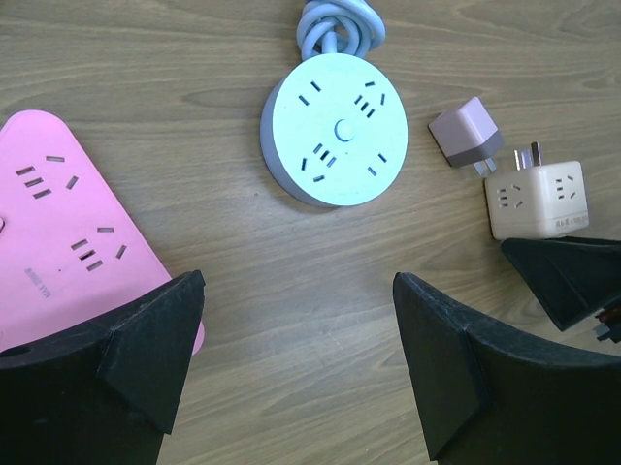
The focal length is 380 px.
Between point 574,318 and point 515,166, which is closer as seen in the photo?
point 574,318

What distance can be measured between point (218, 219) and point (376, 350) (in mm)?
155

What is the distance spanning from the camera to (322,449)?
27.2 cm

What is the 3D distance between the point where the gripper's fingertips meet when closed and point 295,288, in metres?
0.120

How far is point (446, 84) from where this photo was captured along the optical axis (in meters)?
0.326

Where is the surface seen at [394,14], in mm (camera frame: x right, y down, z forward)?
(66, -183, 306)

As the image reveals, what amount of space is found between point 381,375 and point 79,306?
0.700 feet

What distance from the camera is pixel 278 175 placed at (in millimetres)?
251

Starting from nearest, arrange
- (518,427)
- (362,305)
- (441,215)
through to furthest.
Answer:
1. (518,427)
2. (362,305)
3. (441,215)

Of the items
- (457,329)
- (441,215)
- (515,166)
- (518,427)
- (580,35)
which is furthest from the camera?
(580,35)

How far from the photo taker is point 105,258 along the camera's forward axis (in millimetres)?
190

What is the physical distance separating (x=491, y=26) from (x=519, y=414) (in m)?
0.387

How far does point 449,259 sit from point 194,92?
0.236m

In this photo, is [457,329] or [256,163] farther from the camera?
[256,163]

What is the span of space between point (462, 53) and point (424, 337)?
30.8cm

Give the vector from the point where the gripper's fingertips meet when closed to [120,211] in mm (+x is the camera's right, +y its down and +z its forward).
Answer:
(-96, -30, 50)

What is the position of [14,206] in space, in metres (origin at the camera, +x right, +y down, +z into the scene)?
(-0.137, -0.014, 0.172)

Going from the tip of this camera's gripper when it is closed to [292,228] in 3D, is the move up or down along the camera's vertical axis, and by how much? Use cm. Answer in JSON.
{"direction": "up", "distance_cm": 2.3}

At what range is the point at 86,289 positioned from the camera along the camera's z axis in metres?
0.182

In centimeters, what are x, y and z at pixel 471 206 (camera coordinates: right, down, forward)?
(13.9, -2.7, 33.3)

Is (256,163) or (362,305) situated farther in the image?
(362,305)

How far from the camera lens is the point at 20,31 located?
209 millimetres

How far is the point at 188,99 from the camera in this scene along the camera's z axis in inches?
9.56

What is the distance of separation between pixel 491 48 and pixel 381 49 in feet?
0.401

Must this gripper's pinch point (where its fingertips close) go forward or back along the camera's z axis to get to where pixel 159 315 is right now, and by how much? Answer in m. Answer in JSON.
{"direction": "back", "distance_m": 0.039}

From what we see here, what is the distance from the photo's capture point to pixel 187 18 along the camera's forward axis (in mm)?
244

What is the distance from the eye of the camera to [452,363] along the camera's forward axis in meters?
0.092
